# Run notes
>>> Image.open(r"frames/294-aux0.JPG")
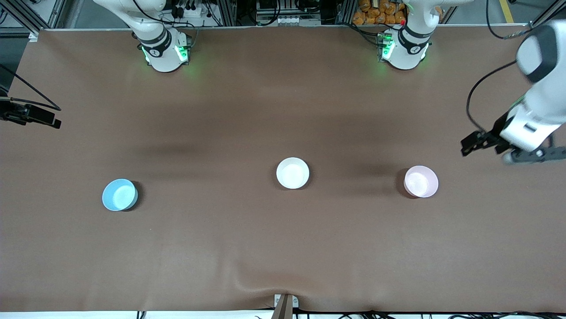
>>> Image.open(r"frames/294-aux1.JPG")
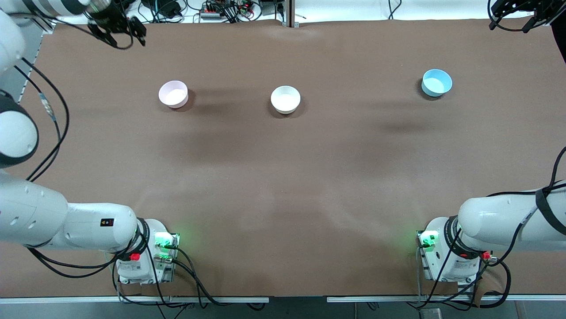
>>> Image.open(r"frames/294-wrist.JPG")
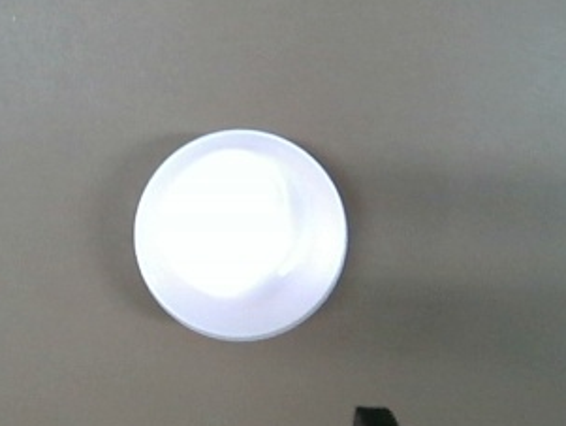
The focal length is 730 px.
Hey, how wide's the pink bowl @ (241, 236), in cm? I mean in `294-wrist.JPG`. 12.8
